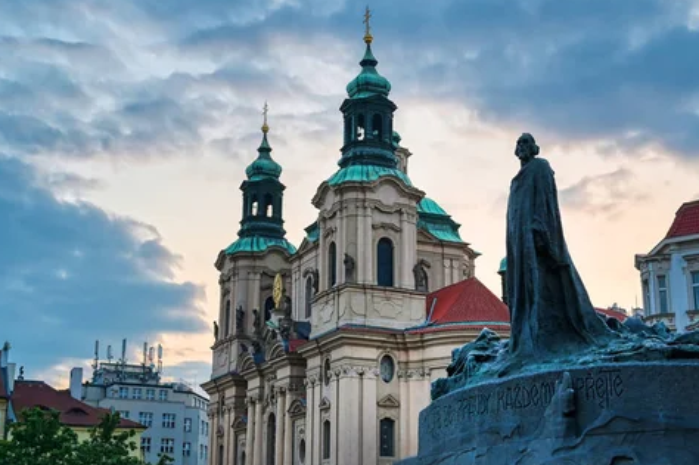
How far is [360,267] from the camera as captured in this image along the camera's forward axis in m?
53.8

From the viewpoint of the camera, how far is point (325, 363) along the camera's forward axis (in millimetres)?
53907

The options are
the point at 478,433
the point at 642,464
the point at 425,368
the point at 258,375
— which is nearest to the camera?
the point at 642,464

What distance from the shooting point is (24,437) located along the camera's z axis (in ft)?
121

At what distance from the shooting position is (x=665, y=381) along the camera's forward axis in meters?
9.98

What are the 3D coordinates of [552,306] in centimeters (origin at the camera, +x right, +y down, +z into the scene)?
(217, 79, 1181)

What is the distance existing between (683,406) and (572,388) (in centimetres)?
113

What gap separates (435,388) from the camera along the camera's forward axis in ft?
44.8

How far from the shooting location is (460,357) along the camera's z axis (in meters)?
13.6

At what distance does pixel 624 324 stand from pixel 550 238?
1.42 m

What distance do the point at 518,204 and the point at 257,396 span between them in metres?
51.7

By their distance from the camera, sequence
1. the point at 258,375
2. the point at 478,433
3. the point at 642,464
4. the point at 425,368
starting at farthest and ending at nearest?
the point at 258,375, the point at 425,368, the point at 478,433, the point at 642,464

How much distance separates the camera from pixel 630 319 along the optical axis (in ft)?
40.7

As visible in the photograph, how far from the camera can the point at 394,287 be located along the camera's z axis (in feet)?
177

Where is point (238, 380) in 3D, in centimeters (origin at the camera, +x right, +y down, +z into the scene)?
(-659, 873, 6599)

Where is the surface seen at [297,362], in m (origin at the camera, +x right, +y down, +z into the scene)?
(-2.70, 6.71, 57.51)

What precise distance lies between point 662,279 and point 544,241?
28.3 meters

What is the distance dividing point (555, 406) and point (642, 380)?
2.96ft

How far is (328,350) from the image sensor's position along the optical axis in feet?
175

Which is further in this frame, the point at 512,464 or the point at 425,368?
the point at 425,368

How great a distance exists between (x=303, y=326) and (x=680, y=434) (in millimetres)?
51449

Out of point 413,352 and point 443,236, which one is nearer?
point 413,352

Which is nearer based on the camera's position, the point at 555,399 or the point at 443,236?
the point at 555,399
